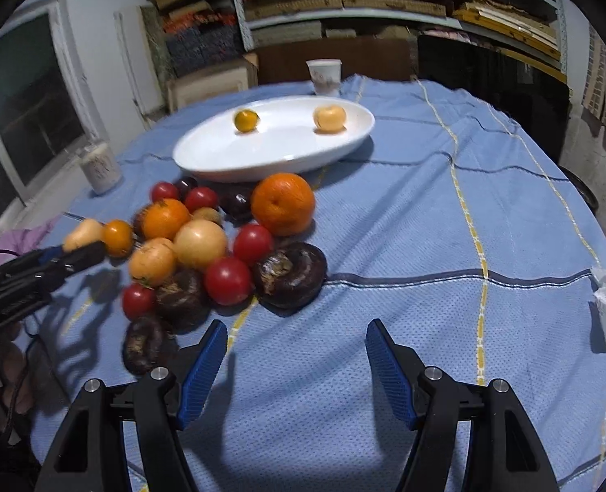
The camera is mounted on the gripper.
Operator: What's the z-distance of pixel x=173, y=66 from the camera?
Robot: 1253 mm
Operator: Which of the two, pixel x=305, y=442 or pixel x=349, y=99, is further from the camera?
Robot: pixel x=349, y=99
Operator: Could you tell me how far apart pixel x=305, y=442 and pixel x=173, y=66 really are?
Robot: 2011 mm
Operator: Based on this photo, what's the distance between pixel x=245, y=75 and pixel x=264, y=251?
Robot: 1421 mm
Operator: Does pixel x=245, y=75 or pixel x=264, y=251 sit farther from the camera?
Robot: pixel x=245, y=75
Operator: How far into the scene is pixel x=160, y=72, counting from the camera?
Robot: 1195 mm
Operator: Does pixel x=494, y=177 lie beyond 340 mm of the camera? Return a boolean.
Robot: false
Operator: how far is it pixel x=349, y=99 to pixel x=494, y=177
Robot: 352 mm
